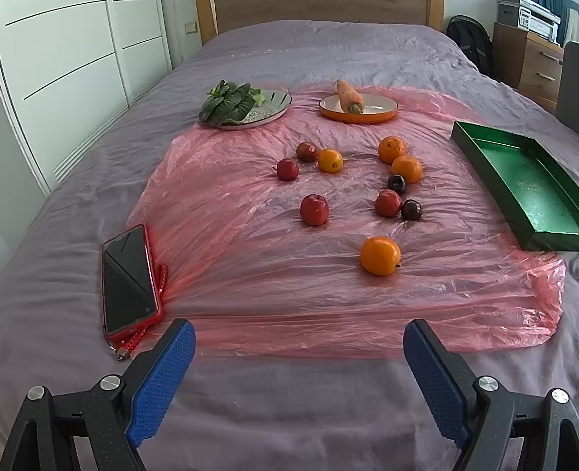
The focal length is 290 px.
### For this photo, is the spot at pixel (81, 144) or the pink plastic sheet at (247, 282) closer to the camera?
The pink plastic sheet at (247, 282).

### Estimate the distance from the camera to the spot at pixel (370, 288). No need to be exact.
0.27 metres.

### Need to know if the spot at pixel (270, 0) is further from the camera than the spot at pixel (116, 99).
Yes.

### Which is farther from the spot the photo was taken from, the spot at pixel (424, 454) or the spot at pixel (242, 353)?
The spot at pixel (242, 353).

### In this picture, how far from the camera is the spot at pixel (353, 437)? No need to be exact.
0.17 metres.

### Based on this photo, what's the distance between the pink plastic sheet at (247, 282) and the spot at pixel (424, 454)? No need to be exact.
0.22 metres.

